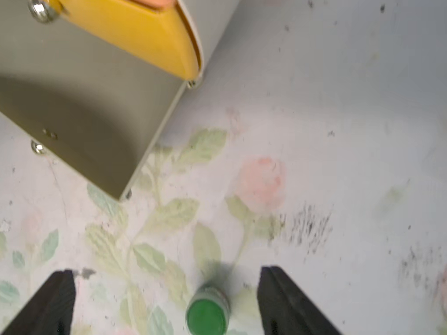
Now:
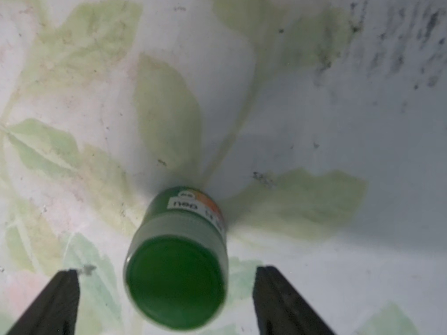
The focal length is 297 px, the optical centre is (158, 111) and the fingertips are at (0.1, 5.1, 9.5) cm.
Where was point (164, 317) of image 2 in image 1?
out of view
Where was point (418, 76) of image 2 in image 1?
[308, 248]
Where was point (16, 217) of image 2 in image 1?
[127, 293]
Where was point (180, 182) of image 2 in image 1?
[210, 283]
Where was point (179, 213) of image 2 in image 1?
[209, 293]
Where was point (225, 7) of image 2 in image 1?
[232, 208]
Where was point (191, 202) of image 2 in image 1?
[216, 293]
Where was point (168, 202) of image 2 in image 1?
[204, 290]
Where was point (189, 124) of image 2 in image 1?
[215, 255]
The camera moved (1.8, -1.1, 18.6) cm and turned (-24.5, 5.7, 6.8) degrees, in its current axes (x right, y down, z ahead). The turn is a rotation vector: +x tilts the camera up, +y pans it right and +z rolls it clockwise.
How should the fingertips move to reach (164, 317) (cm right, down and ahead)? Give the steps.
In image 1: out of view, so can't triangulate
Estimated depth ≈ 9.3 cm
Right of the camera ≈ 0.2 cm
Down from the camera ≈ 6.0 cm
Offset = (right, down, depth) - fingertips = (0.2, 6.0, 9.3) - (0.1, 5.1, 9.5) = (0.1, 0.9, -0.2) cm
Between the fingers? yes
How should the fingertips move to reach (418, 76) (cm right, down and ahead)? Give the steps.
In image 1: (308, 248)
Lens distortion: small
Corrected for the turn = (308, 248) rotated by (24.5, -5.7, -6.8) degrees = (268, 96)
Disparity in x = 268 - 418 = -150 px
Pixels from centre = 268 - 158 = 110 px
Depth = (focal length × move right - pixels from centre × move ahead) / disparity = (297 × 1.8 - 110 × 18.6) / (-150) = (534.6 - 2046) / (-150) = -1511.4 / (-150) = 10.1 cm
Right of the camera = (x - centre x) × depth / focal length = (418 - 158) × 10.1 / 297 = 8.8 cm
Down from the camera = (y - centre y) × depth / focal length = (76 - 111) × 10.1 / 297 = -1.2 cm
Offset = (right, down, depth) - fingertips = (8.8, -1.2, 10.1) - (0.1, 5.1, 9.5) = (8.7, -6.3, 0.6) cm
Between the fingers? no
